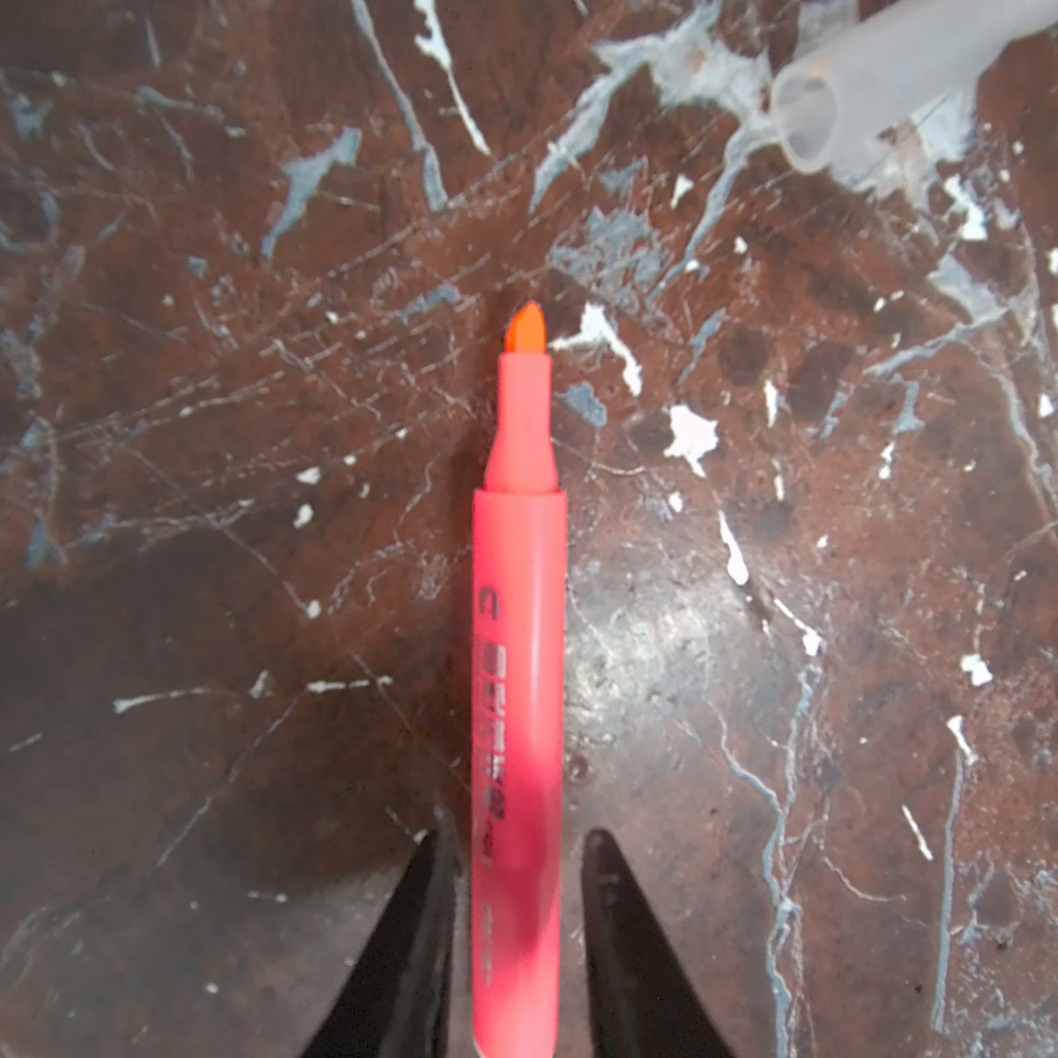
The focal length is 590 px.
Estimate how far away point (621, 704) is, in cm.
11.2
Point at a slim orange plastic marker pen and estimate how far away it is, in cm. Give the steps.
Location: (518, 504)
Edges: (472, 679), (562, 680)
Size in the image = √((562 − 472)² + (680 − 679)²) = 90 px
Real size ≈ 1.4 cm
Distance from the camera = focal length × real size / size in the image = 590 × 1.4 / 90 = 9.2 cm
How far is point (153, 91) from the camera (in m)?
0.084
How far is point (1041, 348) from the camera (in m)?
0.118
